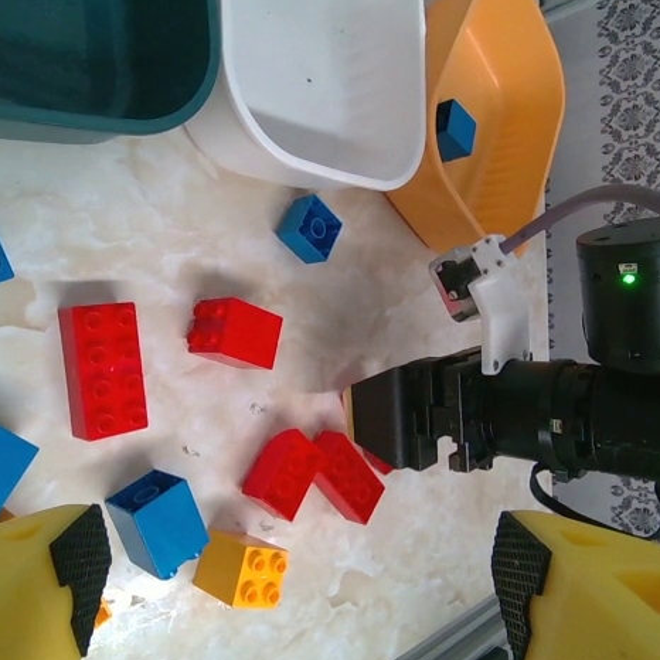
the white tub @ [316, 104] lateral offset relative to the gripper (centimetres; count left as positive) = -1
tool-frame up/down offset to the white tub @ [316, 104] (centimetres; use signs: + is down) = -4
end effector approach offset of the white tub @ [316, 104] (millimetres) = 350
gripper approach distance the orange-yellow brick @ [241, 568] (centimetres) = 14
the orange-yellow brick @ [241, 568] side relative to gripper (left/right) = left
